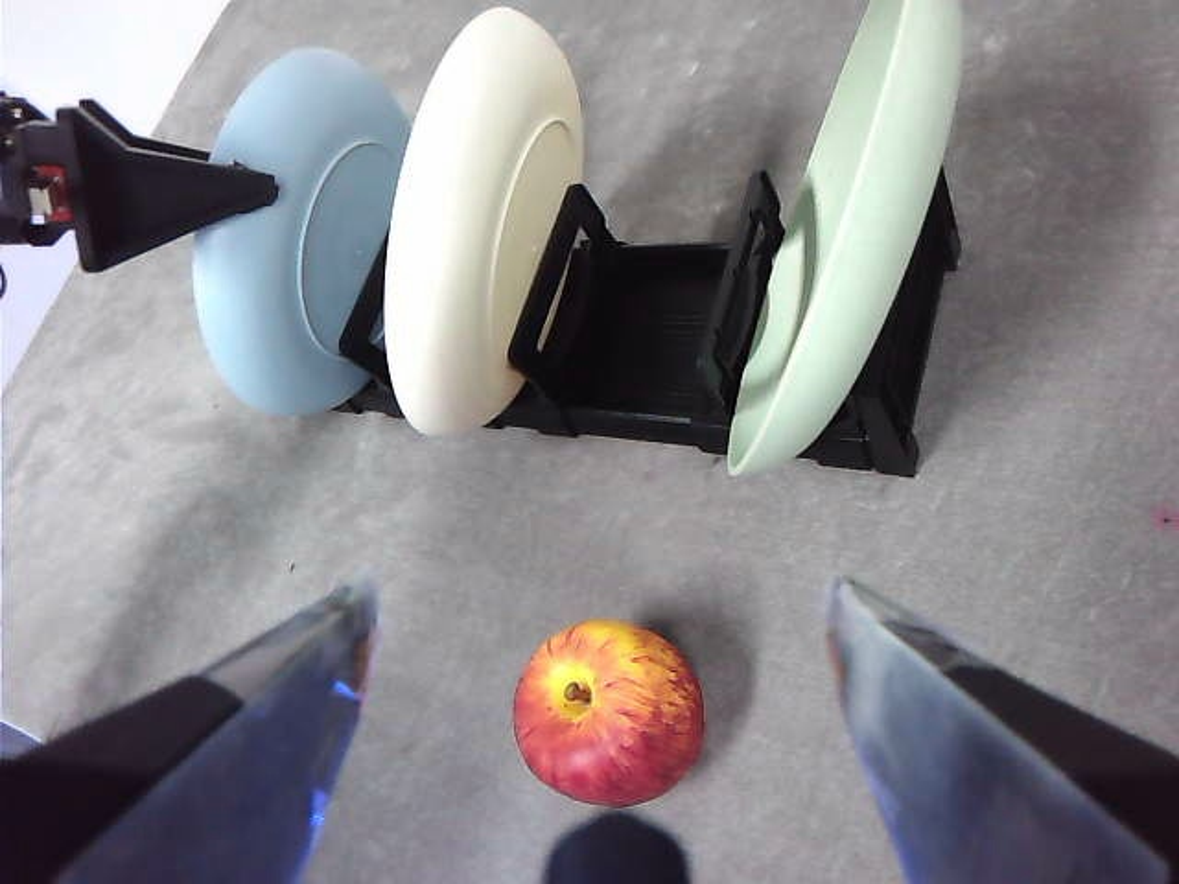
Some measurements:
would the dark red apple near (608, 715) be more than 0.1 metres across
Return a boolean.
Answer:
False
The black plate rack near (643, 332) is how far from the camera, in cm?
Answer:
46 centimetres.
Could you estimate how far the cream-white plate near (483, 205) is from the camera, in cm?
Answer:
32 centimetres.
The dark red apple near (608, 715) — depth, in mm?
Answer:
312 millimetres.
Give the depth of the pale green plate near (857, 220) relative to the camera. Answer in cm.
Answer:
23 centimetres.
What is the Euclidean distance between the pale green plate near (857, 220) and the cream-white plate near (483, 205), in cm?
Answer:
15 centimetres.
